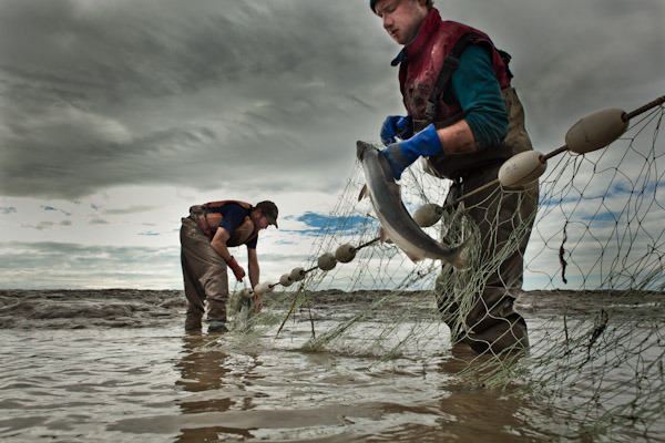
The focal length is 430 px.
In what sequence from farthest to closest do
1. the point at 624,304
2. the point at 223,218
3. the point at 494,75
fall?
the point at 223,218 → the point at 494,75 → the point at 624,304

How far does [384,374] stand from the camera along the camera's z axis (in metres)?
2.94

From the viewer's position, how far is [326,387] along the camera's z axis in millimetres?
2498

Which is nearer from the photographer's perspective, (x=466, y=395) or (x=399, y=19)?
(x=466, y=395)

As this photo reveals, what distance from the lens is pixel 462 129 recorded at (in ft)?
8.64

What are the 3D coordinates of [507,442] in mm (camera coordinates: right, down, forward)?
(608, 770, 1498)

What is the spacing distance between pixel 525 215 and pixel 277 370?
2131 mm

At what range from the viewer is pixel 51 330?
7.75 meters

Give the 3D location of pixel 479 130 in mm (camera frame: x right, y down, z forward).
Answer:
(900, -560, 2635)

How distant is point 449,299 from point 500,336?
56 centimetres

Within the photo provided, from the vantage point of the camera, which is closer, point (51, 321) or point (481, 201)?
point (481, 201)

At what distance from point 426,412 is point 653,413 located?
847 mm

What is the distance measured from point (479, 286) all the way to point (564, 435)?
130 centimetres

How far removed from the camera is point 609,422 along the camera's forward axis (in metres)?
1.69

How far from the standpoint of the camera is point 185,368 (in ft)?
10.9

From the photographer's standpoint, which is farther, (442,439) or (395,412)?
(395,412)

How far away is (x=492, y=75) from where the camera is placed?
2.79 metres

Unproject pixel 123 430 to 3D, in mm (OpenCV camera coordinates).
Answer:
(-853, 853, 1756)

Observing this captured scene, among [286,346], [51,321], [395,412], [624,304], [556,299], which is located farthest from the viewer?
[556,299]

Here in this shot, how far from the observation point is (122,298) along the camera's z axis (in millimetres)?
17641

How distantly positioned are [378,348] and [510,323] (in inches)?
77.5

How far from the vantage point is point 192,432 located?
1665 millimetres

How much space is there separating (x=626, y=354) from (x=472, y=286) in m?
0.93
